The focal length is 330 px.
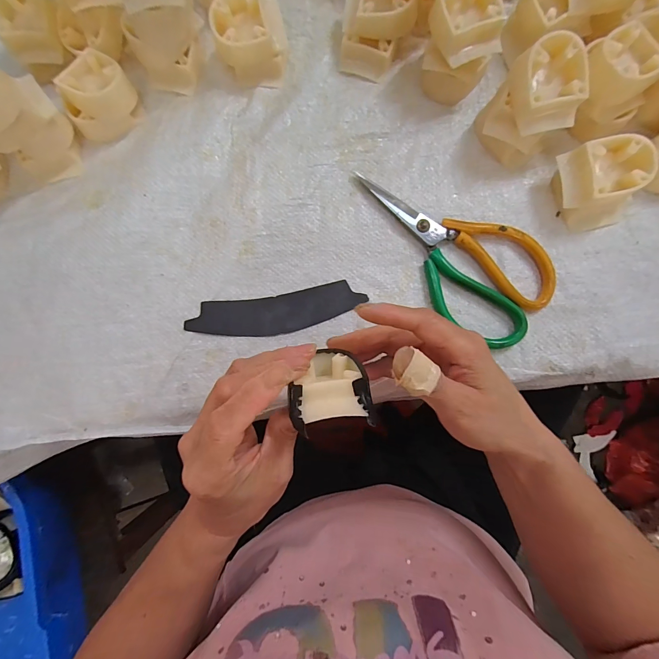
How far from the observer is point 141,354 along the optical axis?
28.6 cm

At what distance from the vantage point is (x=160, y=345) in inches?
11.34

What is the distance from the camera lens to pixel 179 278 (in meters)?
0.295

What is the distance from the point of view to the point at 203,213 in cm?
30.0

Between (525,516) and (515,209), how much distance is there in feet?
0.819

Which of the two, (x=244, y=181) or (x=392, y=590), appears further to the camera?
(x=244, y=181)

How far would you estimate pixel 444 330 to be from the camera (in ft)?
0.641

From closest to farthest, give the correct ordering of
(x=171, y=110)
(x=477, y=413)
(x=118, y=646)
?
(x=477, y=413) → (x=118, y=646) → (x=171, y=110)

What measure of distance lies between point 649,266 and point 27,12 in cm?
59.5

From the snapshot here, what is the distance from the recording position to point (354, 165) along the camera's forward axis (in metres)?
0.303

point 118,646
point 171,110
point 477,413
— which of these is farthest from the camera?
point 171,110

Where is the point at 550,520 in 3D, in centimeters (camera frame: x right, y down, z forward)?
(15.0, 13.0, 23.0)

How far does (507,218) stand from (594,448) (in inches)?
39.51

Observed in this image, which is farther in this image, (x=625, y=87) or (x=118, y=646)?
(x=625, y=87)

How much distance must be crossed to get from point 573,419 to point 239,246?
110.3 centimetres

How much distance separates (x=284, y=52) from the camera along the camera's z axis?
29.9 centimetres

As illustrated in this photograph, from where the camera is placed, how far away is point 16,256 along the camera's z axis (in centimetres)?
27.7

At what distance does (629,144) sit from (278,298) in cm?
30.2

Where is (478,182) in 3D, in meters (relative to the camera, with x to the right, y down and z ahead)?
(0.133, -0.132, 0.298)

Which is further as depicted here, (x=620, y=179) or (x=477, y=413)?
(x=620, y=179)

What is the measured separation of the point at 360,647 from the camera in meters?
0.190

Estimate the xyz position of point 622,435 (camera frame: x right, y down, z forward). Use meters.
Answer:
(0.826, 0.297, 0.954)

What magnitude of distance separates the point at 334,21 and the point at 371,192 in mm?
173
